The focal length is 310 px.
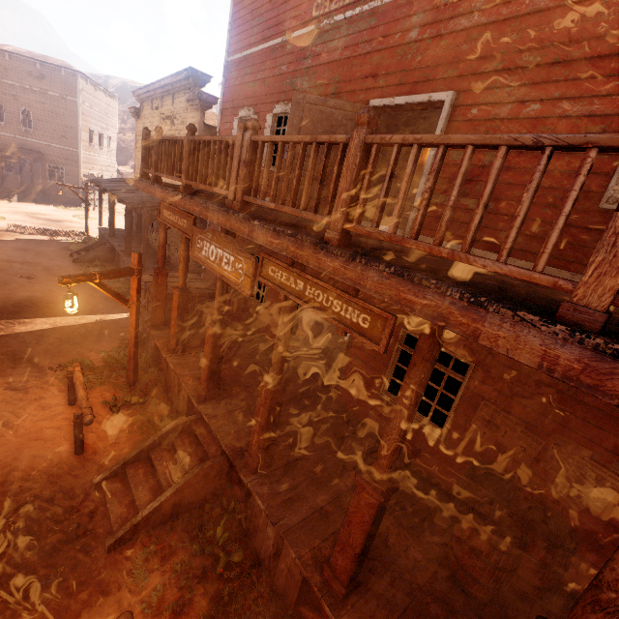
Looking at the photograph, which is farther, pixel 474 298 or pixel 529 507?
pixel 529 507

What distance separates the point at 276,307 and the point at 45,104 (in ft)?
107

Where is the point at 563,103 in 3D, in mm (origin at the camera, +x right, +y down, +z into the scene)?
(3291, -2664, 4012)

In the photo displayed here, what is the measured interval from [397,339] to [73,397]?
697 centimetres

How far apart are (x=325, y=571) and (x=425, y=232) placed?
5210 millimetres

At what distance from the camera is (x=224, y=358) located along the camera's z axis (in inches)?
316

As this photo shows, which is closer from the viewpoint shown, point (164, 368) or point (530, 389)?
point (530, 389)

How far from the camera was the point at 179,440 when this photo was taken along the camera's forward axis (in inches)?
223

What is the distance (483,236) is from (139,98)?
20296mm

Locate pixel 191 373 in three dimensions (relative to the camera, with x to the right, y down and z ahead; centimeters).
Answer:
(-269, 147, 709)

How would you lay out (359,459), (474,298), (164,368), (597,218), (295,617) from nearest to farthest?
(474,298), (597,218), (295,617), (359,459), (164,368)

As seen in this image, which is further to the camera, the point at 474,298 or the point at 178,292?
the point at 178,292

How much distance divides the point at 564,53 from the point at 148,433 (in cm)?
922

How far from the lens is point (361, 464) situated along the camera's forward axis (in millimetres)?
5605

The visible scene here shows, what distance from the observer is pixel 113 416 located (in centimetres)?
670

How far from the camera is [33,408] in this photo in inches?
254

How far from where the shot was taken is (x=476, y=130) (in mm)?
4789

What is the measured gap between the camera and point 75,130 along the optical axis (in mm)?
27250

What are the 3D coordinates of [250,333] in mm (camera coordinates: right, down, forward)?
(-1826, 727, 9500)

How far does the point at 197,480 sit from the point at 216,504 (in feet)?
2.39

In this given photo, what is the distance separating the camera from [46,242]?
17.4 m

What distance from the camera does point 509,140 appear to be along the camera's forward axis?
1.81 metres

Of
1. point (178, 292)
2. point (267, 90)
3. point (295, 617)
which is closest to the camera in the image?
point (295, 617)
